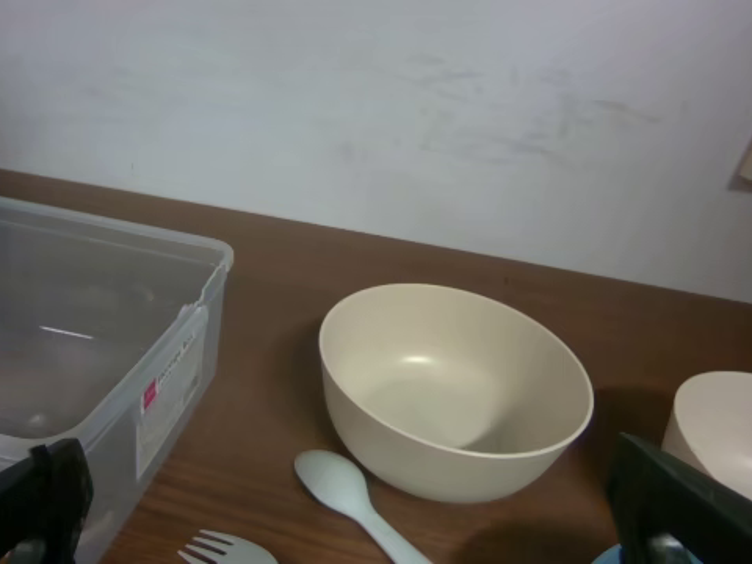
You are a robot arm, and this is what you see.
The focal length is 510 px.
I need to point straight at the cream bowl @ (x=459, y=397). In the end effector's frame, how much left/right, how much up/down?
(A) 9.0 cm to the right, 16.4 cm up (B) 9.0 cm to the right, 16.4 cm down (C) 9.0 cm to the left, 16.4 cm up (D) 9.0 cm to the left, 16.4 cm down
(B)
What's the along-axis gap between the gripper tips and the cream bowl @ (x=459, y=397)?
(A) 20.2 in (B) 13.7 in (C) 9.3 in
(C)
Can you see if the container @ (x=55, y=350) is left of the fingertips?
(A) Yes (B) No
(A)
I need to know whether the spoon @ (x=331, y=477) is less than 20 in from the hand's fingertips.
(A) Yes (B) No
(A)
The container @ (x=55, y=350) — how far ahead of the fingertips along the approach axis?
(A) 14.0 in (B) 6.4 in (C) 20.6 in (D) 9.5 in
(D)
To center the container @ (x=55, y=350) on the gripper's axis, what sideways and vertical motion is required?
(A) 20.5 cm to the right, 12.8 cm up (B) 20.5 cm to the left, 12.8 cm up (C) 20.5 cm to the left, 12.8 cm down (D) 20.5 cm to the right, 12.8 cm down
(C)
